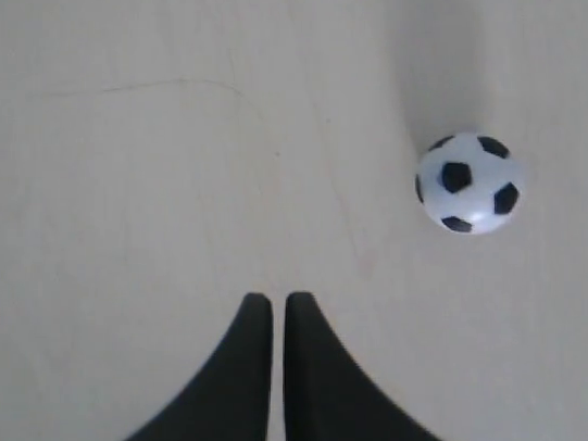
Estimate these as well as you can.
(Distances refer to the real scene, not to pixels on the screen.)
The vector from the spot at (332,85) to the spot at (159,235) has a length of 8.8 cm.
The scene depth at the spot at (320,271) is 21.2 cm.
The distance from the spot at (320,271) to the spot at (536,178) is 9.0 cm.
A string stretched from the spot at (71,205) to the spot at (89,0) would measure 7.7 cm.
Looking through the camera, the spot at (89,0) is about 19.4 cm away.
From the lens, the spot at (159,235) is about 20.8 cm away.
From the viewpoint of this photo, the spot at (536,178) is 20.8 cm away.
